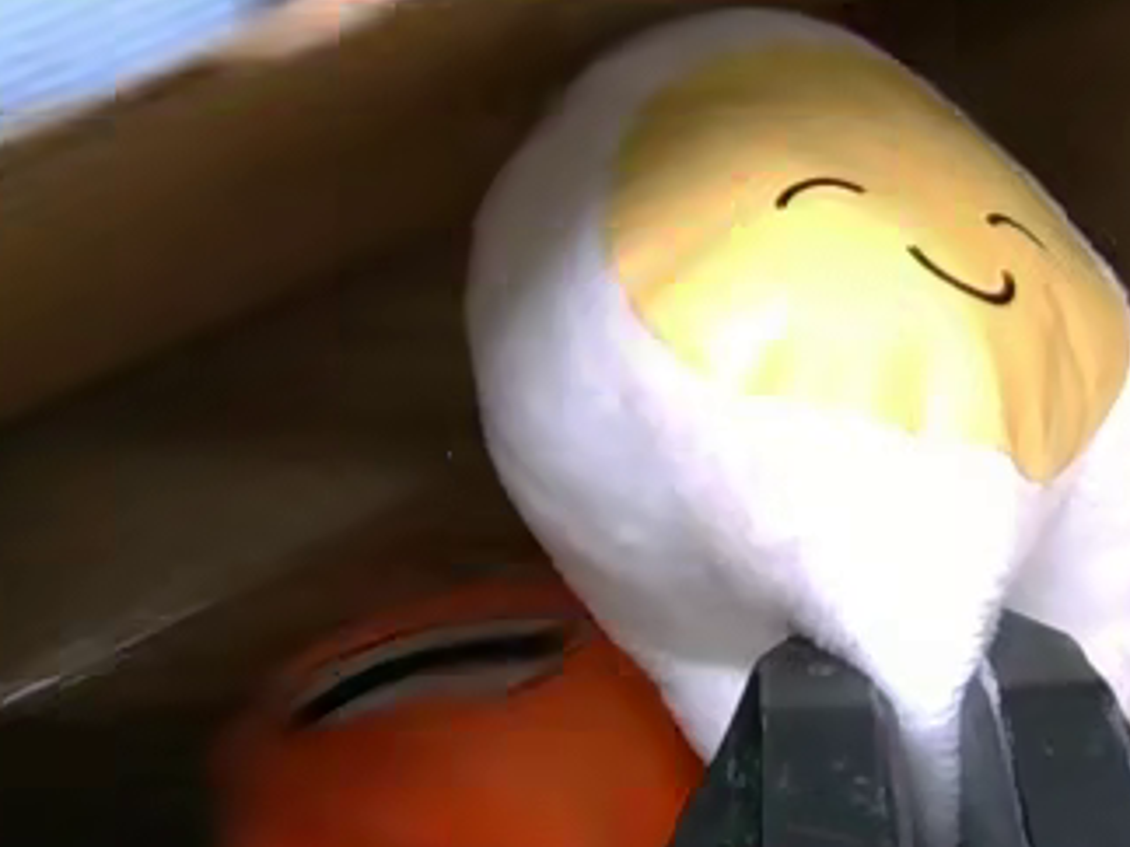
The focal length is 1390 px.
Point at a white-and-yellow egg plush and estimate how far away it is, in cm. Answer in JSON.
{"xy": [841, 369], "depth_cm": 9.2}
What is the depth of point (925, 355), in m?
0.093
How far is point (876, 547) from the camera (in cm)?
8.7
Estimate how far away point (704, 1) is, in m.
0.128
